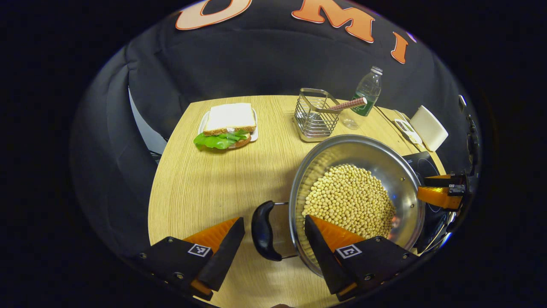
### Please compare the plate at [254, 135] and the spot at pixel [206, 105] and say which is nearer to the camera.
the plate at [254, 135]

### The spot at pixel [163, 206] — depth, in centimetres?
17.1 centimetres

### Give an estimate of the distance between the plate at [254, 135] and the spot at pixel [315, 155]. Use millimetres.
146 millimetres

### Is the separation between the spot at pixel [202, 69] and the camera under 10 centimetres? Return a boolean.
false

